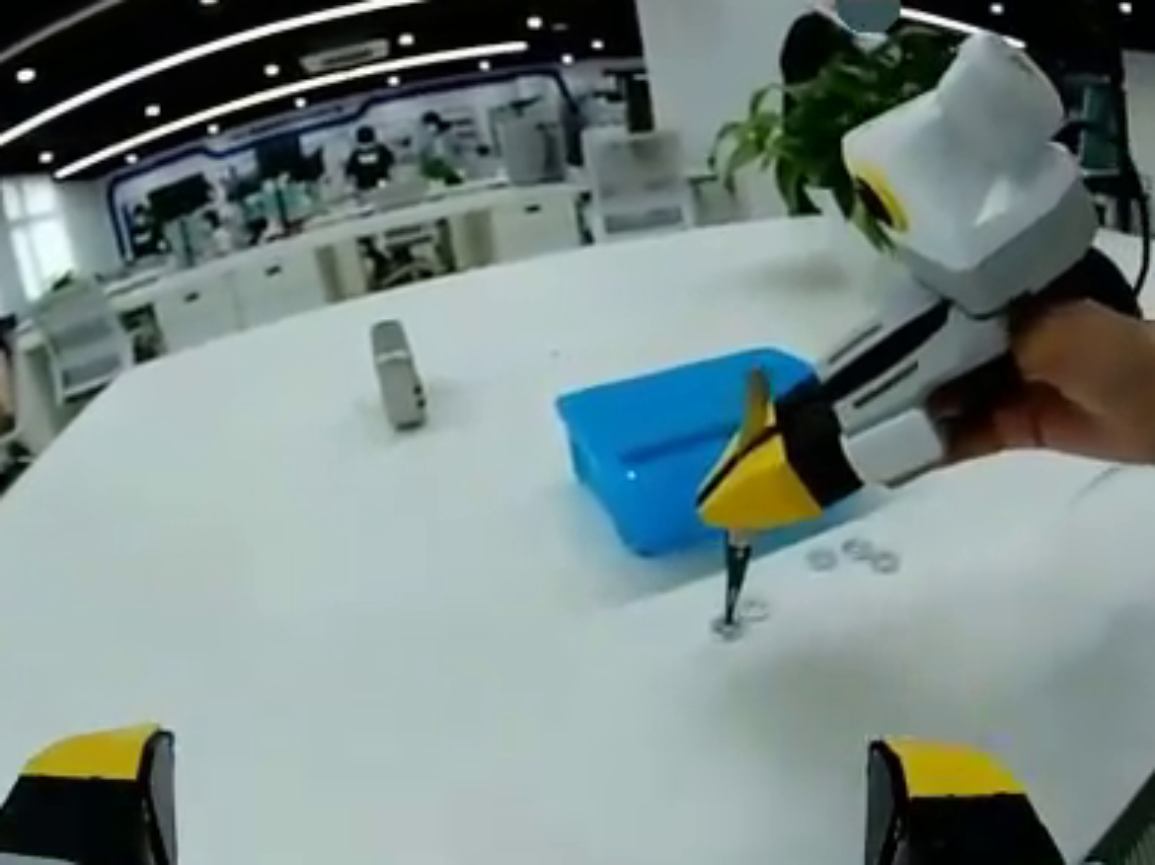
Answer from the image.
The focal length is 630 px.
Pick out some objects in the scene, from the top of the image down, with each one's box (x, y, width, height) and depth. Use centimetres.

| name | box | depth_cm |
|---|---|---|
| green potted plant | [711, 27, 246, 222] | 65.8 |
| white office chair | [583, 127, 113, 116] | 279.0 |
| white office chair | [36, 281, 97, 128] | 236.3 |
| blue plastic basket | [557, 350, 254, 207] | 41.5 |

